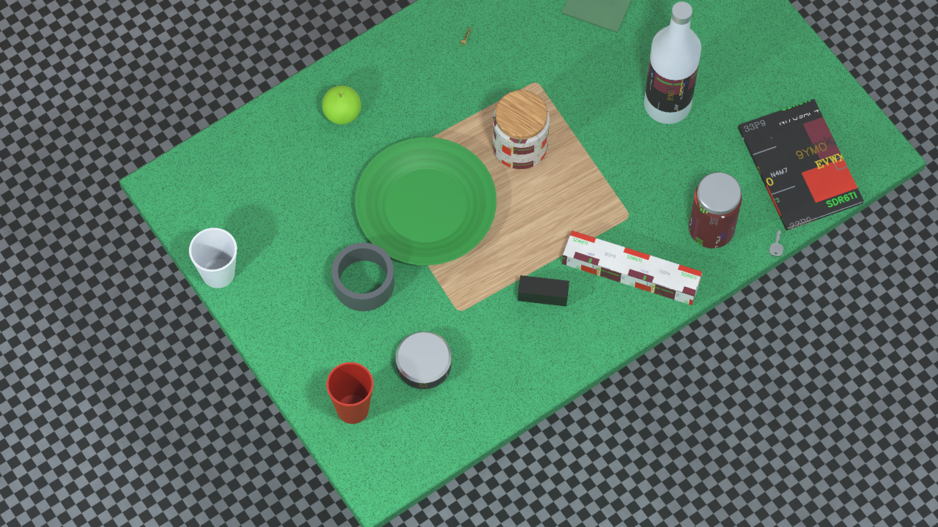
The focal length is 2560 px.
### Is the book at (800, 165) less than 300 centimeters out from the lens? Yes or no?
no

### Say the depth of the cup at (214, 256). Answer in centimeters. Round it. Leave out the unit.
397

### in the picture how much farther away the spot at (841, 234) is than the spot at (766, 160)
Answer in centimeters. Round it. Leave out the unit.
91

